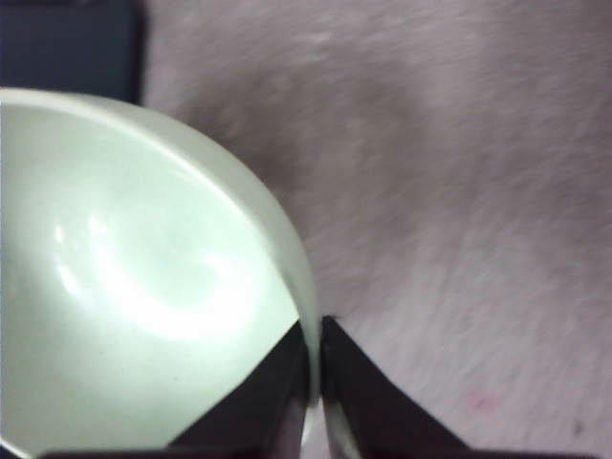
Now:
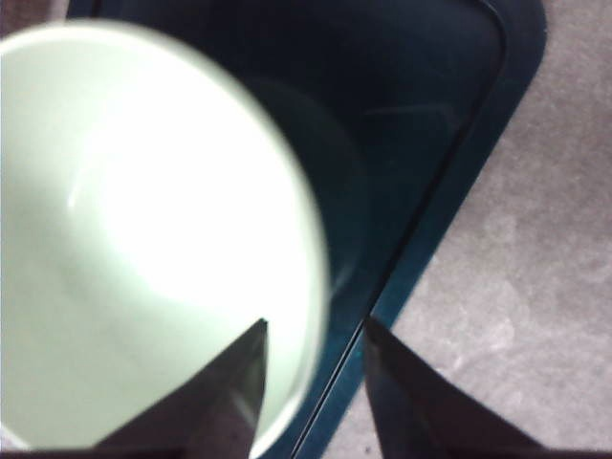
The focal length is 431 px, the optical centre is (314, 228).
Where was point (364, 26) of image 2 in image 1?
[53, 39]
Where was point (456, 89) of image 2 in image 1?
[109, 51]
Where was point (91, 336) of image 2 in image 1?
out of view
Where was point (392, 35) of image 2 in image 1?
[68, 37]
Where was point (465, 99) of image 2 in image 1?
[116, 55]
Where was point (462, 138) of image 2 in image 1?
[122, 77]
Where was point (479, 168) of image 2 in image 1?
[139, 91]
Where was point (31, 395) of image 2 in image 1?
out of view
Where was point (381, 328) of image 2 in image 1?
on the gripper
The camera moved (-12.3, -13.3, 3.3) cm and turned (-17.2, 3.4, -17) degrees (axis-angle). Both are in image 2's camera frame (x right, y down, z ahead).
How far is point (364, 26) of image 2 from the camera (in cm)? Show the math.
Same point in image 1: (53, 39)
Lens distortion: small
With the camera's turn undone = (53, 39) rotated by (17.2, -3.4, 17) degrees = (55, -259)
Parallax in x = 55 - 364 = -309 px
Pixels from centre = 55 - 314 = -259 px
Depth = (focal length × move right - pixels from centre × move ahead) / parallax = (431 × (-12.3) - (-259) × 3.3) / (-309) = (-5301.3 - (-854.7)) / (-309) = -4446.6 / (-309) = 14.4 cm
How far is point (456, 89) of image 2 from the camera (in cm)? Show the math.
Same point in image 1: (109, 51)
Lens distortion: small
With the camera's turn undone = (109, 51) rotated by (17.2, -3.4, 17) degrees = (125, -213)
Parallax in x = 125 - 456 = -331 px
Pixels from centre = 125 - 314 = -189 px
Depth = (focal length × move right - pixels from centre × move ahead) / parallax = (431 × (-12.3) - (-189) × 3.3) / (-331) = (-5301.3 - (-623.7)) / (-331) = -4677.6 / (-331) = 14.1 cm
